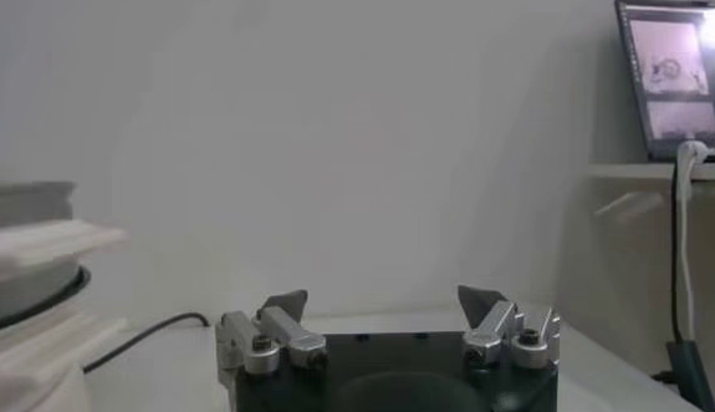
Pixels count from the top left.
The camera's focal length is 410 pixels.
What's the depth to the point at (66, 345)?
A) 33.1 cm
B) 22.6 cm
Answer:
B
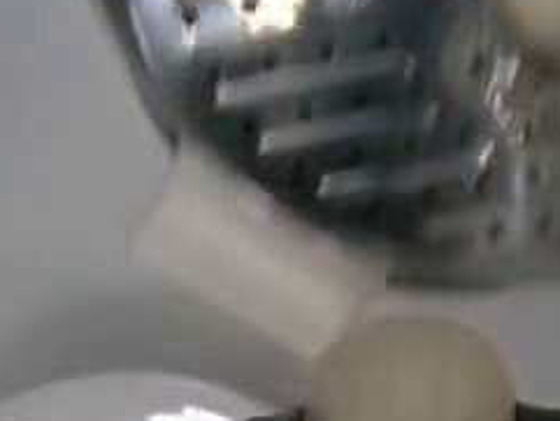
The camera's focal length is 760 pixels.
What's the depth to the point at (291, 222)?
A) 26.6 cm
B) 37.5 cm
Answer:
A
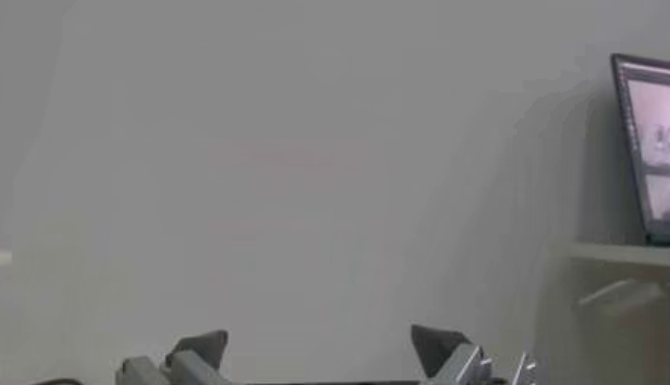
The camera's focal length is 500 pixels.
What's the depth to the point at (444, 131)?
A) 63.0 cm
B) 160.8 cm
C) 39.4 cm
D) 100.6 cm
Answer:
A
